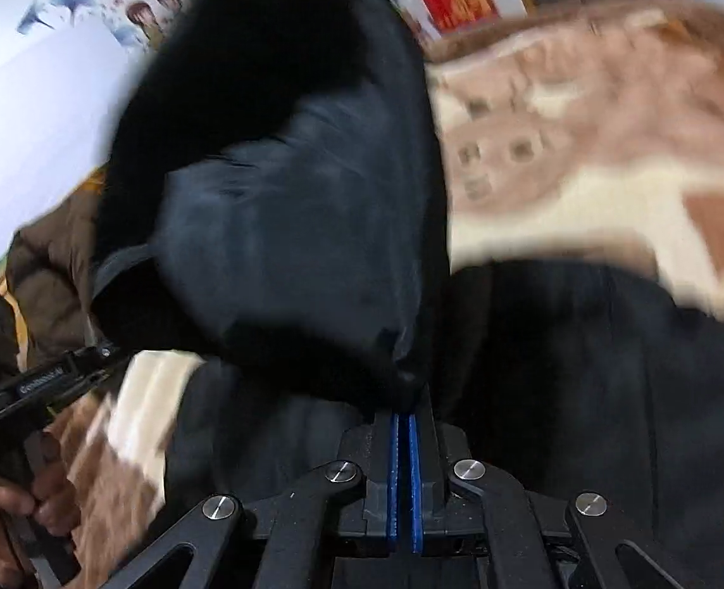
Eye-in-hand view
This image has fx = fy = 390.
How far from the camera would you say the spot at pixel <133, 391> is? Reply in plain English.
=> It's about 565mm away.
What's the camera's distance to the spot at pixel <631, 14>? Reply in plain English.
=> It's about 535mm away.
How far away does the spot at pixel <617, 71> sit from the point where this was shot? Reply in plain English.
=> 440mm.
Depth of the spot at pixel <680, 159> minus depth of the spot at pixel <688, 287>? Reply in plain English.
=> About 70mm further away.
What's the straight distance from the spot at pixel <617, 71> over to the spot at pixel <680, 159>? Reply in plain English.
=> 281mm or so.
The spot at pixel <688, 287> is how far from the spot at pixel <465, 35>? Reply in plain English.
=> Approximately 857mm.
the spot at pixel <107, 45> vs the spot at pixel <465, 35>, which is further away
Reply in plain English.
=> The spot at pixel <107, 45> is further away.
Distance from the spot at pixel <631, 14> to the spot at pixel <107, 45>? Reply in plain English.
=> About 2179mm apart.
